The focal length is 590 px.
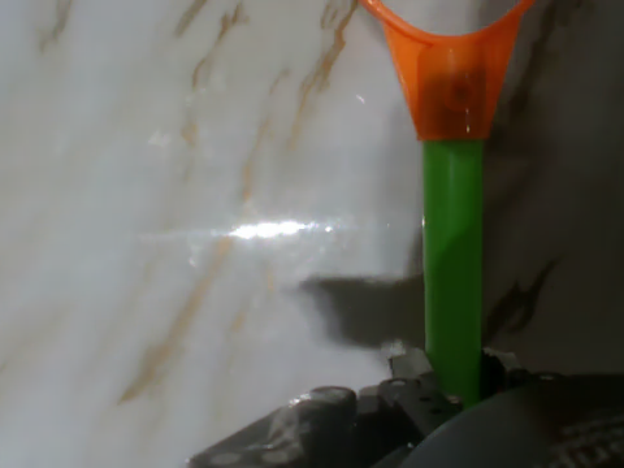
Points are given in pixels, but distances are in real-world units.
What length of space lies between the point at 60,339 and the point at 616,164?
0.894 feet

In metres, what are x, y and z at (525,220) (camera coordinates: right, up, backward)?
(0.100, 0.006, -0.270)

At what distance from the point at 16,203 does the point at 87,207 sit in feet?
0.11

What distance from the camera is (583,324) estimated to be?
272 mm

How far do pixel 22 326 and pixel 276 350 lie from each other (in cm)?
11.9

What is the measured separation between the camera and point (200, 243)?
279 millimetres

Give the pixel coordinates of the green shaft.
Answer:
(454, 273)

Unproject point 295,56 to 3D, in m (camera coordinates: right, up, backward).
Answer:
(-0.007, 0.081, -0.271)

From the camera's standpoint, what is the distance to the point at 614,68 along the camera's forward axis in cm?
26.3

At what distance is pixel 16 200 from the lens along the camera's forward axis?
0.28 metres

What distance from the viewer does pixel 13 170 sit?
282 millimetres

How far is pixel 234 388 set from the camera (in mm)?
283

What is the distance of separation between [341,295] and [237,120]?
95mm

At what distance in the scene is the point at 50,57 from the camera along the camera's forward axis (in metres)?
0.28

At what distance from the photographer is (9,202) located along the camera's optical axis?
283mm

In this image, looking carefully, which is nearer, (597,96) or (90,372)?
(597,96)
